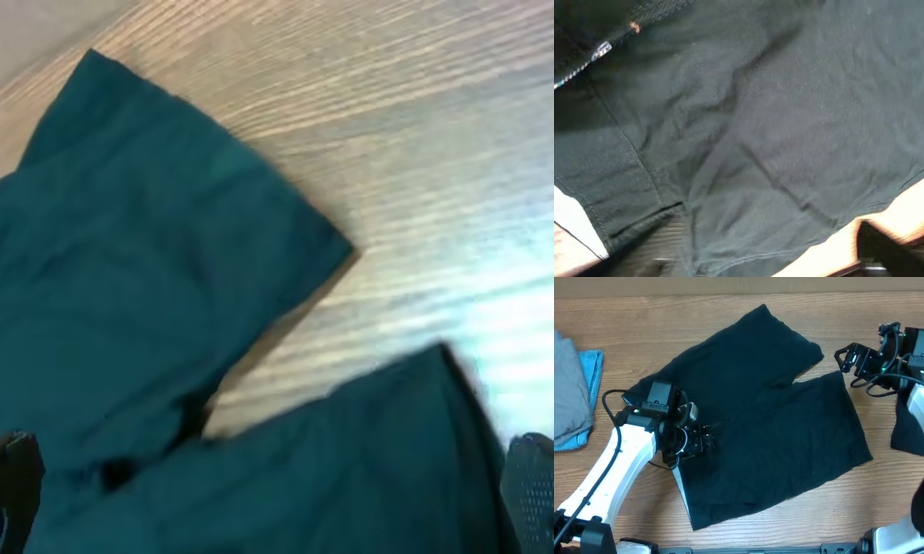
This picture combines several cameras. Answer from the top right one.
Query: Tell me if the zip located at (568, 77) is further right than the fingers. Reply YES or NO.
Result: NO
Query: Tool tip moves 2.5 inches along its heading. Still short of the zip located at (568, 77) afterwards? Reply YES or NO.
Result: NO
